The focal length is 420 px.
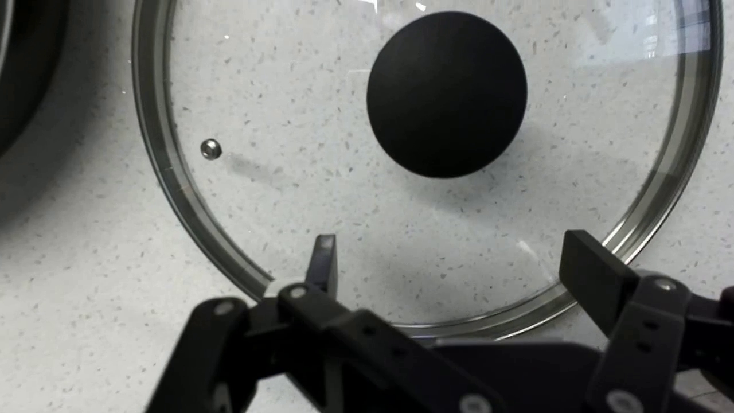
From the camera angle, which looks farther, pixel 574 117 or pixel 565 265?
pixel 574 117

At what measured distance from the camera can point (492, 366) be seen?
0.283 feet

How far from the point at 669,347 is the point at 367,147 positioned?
0.532ft

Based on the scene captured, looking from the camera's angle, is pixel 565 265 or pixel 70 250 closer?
pixel 565 265

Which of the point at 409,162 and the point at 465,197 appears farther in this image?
the point at 465,197

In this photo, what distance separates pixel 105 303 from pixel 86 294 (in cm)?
1.2

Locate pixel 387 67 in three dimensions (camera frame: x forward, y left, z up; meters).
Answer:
(0.147, -0.006, 0.047)

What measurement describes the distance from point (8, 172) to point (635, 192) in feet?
1.10

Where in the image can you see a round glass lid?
(258, 200)

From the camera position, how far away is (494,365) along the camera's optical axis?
8.7cm

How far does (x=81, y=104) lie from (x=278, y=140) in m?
0.10

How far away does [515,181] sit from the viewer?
0.23m

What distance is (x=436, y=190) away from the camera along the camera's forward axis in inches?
8.95

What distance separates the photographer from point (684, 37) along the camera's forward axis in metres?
0.21

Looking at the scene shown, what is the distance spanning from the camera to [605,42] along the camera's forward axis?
8.22 inches

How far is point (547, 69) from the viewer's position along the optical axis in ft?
0.69

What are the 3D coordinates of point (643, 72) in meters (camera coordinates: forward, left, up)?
(0.213, -0.138, 0.066)

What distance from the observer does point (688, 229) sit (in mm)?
235
